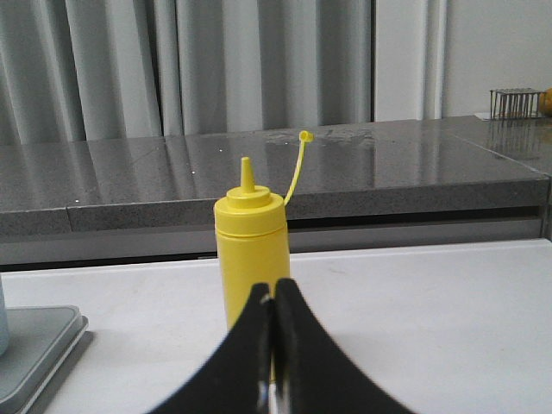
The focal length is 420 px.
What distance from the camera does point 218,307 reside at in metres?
0.52

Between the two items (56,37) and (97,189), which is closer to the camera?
(97,189)

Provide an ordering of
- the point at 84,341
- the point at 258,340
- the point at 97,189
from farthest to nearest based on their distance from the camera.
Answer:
the point at 97,189, the point at 84,341, the point at 258,340

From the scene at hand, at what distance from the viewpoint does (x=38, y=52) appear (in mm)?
1188

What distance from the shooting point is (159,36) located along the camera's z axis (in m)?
1.15

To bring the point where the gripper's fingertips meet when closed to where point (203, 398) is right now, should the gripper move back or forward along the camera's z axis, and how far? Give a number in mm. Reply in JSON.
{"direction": "back", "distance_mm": 53}

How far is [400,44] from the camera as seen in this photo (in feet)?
3.68

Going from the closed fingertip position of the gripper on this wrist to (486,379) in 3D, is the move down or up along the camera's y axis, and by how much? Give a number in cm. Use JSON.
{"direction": "down", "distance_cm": 12.7}

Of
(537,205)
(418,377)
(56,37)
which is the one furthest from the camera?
(56,37)

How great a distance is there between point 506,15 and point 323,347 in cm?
127.6

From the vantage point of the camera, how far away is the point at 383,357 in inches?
16.15

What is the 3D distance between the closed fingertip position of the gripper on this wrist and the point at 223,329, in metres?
0.38

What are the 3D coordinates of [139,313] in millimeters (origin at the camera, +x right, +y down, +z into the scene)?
(-162, 141, 517)

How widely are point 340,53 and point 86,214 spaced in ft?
2.74

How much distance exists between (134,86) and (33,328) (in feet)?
2.88

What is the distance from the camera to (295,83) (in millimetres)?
1221

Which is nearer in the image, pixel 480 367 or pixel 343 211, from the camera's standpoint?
pixel 480 367

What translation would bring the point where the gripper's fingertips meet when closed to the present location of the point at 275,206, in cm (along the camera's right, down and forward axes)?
(-0.1, -2.4, 23.2)

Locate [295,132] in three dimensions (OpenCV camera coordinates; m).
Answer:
(0.059, -0.171, 1.119)

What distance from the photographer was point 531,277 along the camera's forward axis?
52.7 centimetres

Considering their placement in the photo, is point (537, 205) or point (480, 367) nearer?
point (480, 367)

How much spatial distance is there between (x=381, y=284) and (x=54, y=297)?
16.85 inches

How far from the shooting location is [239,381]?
0.07 metres

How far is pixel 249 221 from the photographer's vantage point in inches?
13.26

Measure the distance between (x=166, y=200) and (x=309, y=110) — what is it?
0.70 m

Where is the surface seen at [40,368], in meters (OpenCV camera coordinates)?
(-0.207, 0.152, 0.380)

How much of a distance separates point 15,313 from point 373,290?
1.341ft
